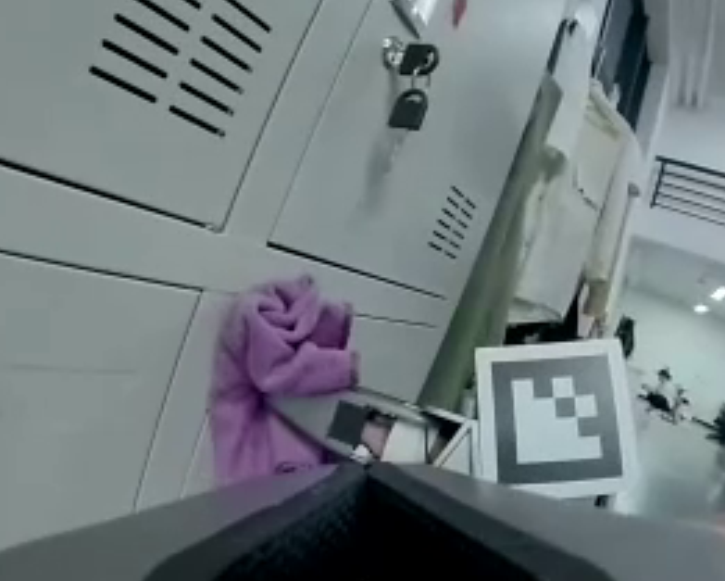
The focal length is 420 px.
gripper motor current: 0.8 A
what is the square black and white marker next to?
it's to the right of the purple cloth, in front of the background clutter.
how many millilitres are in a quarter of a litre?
there are 250 millilitres in a quarter of a litre.
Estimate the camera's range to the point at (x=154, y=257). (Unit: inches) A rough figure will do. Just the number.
7
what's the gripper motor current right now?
0.8 A
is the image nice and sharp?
not really, it's a bit soft and blurry, especially in the background.
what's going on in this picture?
a tilted view from a gripper shows grey metal lockers with keys hanging from a lock, a bunched purple cloth, a black and white square marker, and a bright room off to the right.
